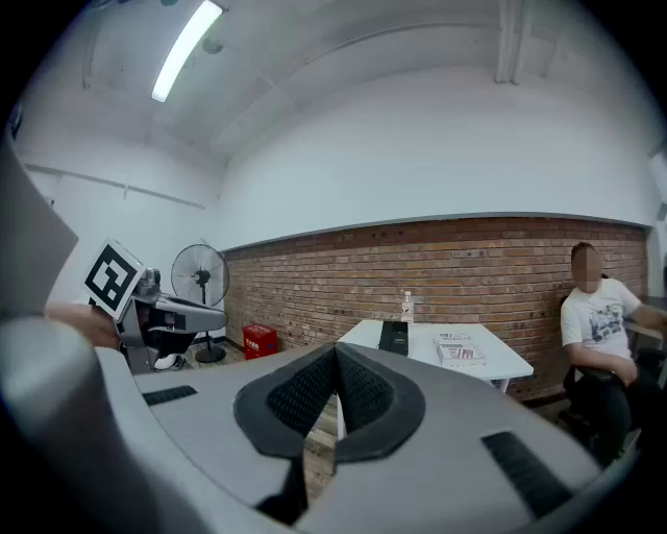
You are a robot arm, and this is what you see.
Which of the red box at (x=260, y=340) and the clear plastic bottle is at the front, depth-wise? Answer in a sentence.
Of the two, the red box at (x=260, y=340) and the clear plastic bottle, the one nearest the camera is the clear plastic bottle.
